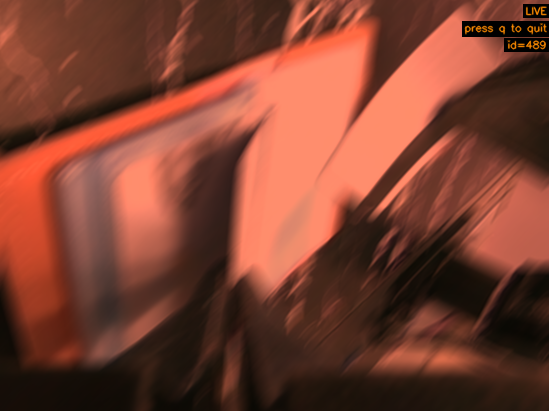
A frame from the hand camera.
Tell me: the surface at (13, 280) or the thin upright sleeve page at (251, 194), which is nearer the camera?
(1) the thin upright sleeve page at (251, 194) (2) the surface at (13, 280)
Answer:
2
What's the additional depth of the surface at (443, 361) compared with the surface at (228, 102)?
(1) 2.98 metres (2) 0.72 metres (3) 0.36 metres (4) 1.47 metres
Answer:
2
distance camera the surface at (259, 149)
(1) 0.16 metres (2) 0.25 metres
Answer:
1
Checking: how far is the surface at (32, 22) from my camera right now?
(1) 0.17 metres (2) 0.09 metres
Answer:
2
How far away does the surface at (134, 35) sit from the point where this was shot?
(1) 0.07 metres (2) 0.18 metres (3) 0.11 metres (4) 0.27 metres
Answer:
3
